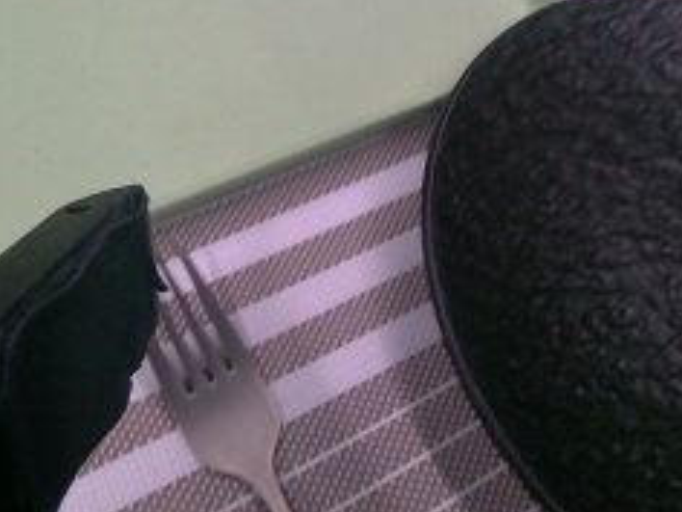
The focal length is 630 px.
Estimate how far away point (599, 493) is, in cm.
15.3
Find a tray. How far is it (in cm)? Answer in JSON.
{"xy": [79, 10], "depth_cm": 22.2}
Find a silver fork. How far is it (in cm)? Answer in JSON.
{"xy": [215, 389], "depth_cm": 16.9}
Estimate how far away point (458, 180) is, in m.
0.187
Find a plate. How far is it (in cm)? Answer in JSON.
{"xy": [648, 94], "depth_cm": 22.5}
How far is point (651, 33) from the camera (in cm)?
23.1
